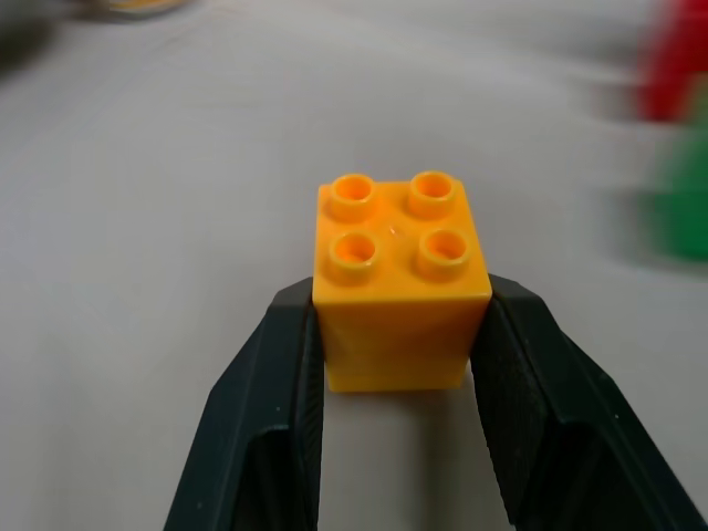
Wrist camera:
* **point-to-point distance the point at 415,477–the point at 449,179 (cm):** 6.0
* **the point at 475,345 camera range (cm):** 8.8
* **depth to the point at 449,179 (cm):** 9.2
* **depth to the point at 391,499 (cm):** 8.2
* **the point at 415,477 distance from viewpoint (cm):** 8.5
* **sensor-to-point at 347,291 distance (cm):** 7.9
